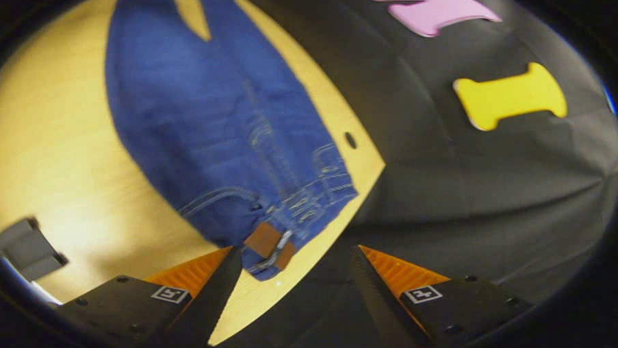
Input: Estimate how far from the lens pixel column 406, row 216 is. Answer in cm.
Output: 54.9 cm
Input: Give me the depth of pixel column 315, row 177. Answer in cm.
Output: 35.8 cm
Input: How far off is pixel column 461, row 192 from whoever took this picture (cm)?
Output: 44.0 cm
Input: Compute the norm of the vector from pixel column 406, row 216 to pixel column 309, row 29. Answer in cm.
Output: 68.9 cm
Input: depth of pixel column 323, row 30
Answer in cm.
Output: 51.3 cm
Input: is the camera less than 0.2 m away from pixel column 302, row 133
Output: no
